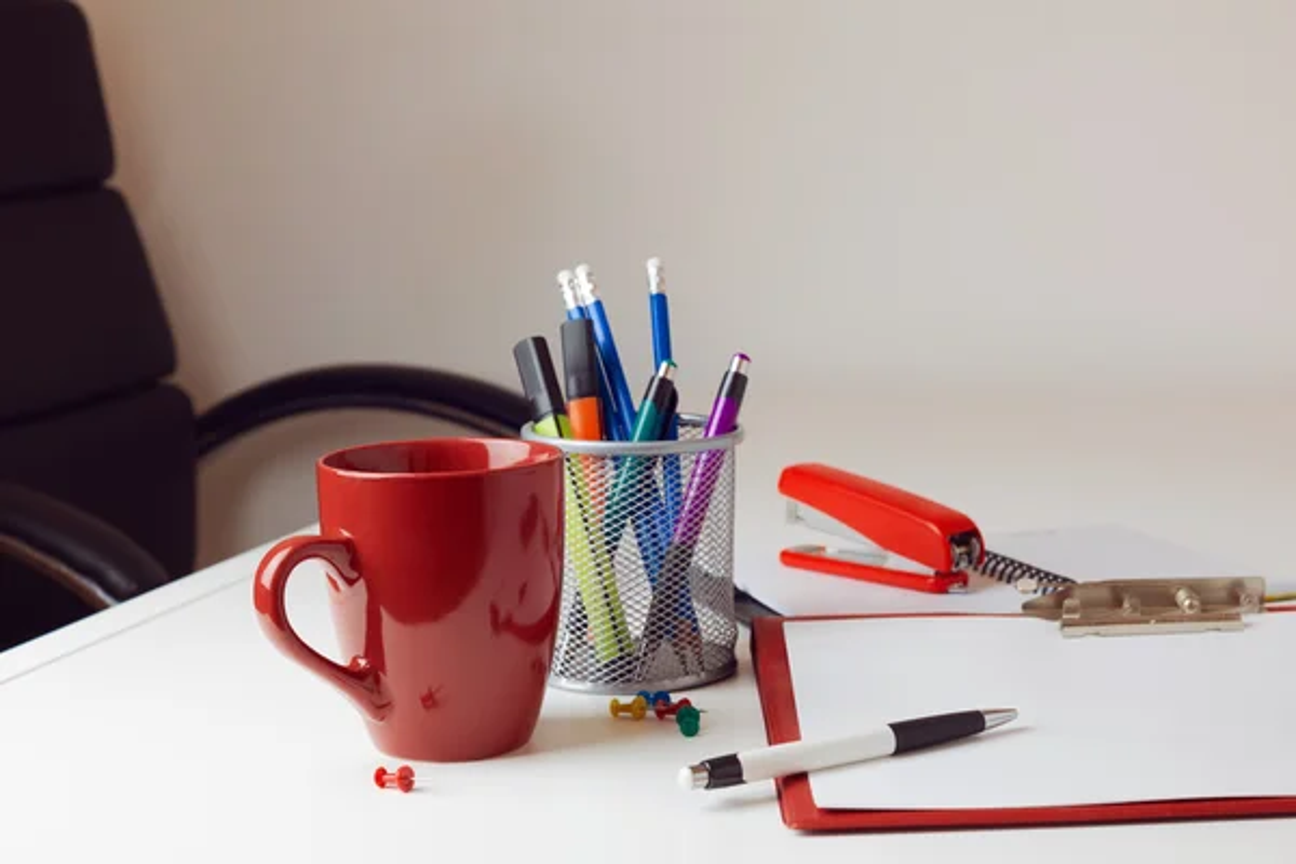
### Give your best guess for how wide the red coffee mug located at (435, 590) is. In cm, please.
11.1 centimetres

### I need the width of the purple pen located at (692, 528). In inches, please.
0.4 inches

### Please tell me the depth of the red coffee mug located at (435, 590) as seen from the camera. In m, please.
0.827 metres

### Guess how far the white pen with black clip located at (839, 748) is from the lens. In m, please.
0.820 metres

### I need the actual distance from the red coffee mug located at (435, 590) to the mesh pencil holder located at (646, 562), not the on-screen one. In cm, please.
11.9 centimetres

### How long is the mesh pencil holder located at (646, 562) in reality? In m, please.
0.108 metres

